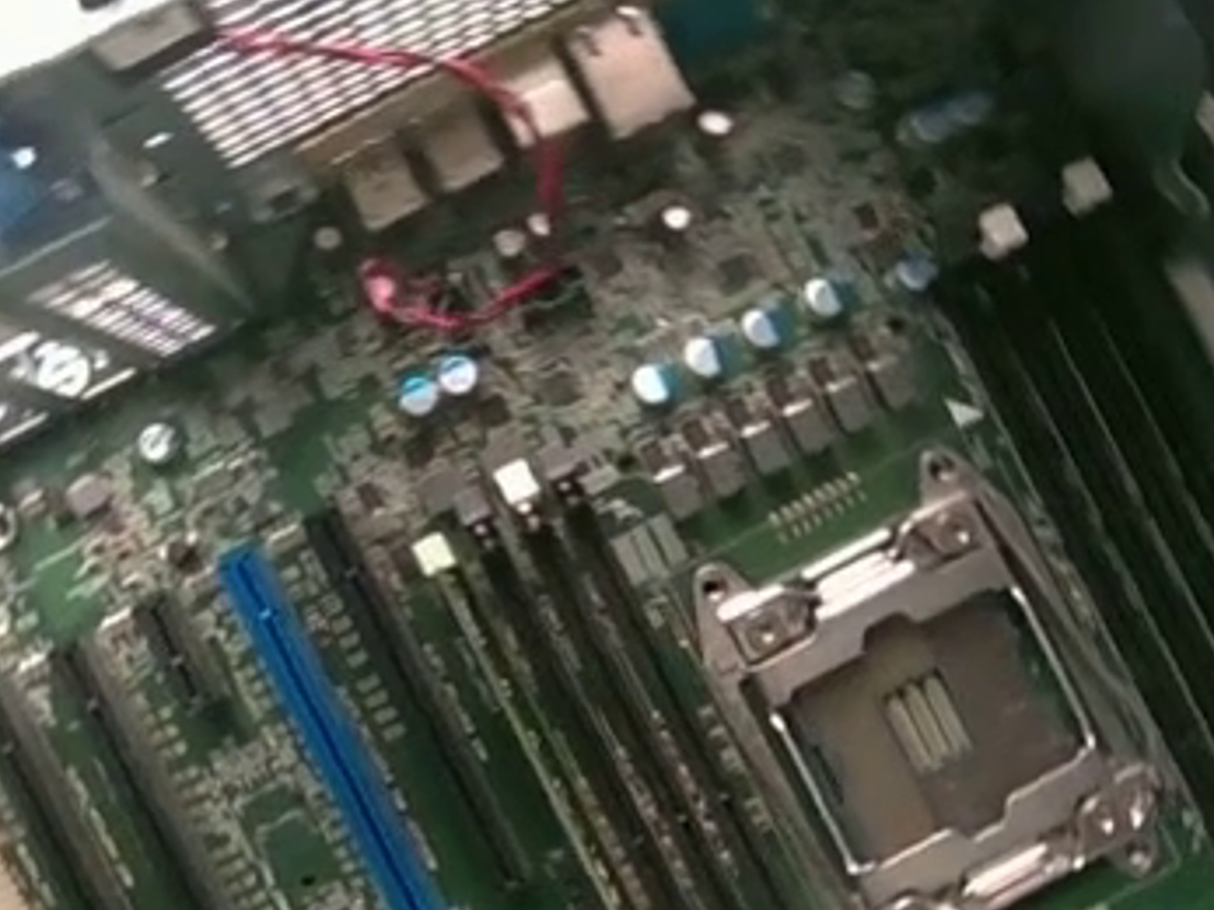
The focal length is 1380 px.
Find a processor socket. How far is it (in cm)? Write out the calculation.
Location: (935, 726)
Edge pixels: (842, 546), (1024, 893)
Size in pixels = √((1024 − 842)² + (893 − 546)²) = 392 px
Actual size ≈ 8.5 cm
Depth = focal length × actual size ÷ size in pixels = 1380 × 8.5 ÷ 392 = 29.9 cm
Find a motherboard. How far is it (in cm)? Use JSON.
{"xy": [795, 614], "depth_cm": 30.0}
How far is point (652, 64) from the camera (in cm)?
27.5
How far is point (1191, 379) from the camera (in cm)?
30.4
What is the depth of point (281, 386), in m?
0.304
